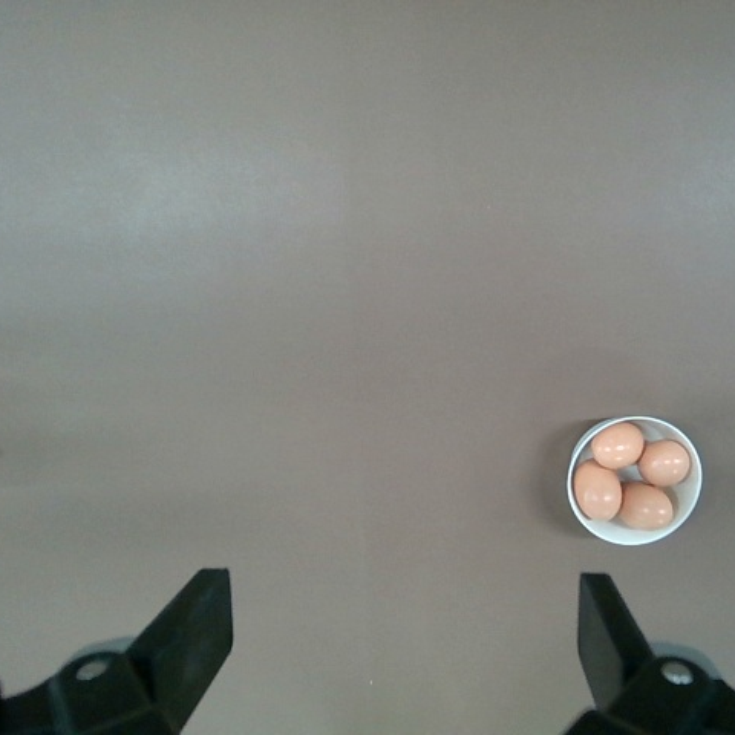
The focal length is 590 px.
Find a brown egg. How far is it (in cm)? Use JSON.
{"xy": [648, 509], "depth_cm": 51.7}
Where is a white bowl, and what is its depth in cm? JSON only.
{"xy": [685, 493], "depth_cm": 53.5}
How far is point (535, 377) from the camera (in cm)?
55.1
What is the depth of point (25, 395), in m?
0.56
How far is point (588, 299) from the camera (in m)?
0.54
